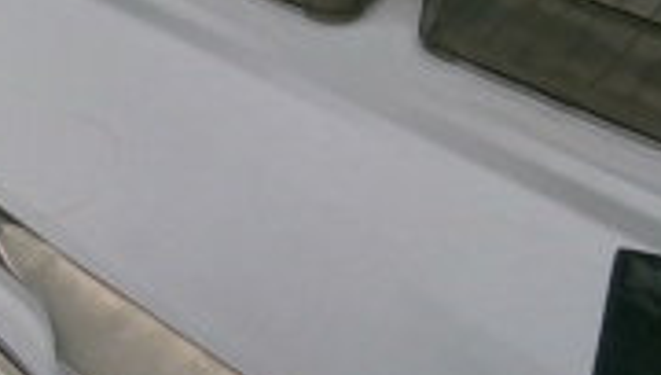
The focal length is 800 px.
| the spot at (x=600, y=137) depth (from camera) | 21.3 centimeters |
| the spot at (x=600, y=137) to the spot at (x=504, y=86) dist | 2.8 centimeters |
| the spot at (x=504, y=86) camera distance | 22.6 centimeters |
| camera range to the spot at (x=475, y=218) | 19.2 centimeters |
